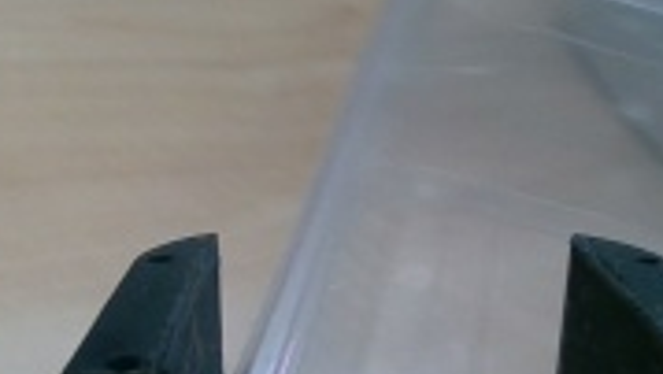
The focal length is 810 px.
**Give the depth of the point at x=575, y=209 relative to the camera. Roughly is fine. Tell me briefly.**
It's 24 centimetres away.

**Find the distance between the point at x=157, y=242 and the camera. Roughly is fine. Tell me briefly.**
About 20 centimetres.

**Tell me how far into the scene the point at x=1, y=312 sits, measured from the camera. Roughly is fine. Tell me briefly.**
Approximately 18 centimetres.

**Answer this for the image: the point at x=583, y=205 closer to the camera than the point at x=35, y=338? Return a boolean.**
false

**distance the point at x=479, y=279 and the point at x=394, y=164
Roughly is fine. Tell me briefly.**
Roughly 5 centimetres in a straight line.

**How much distance separates the camera from the point at x=479, y=279? Roughly is fine. Tell me briefly.**
Estimated at 21 centimetres.

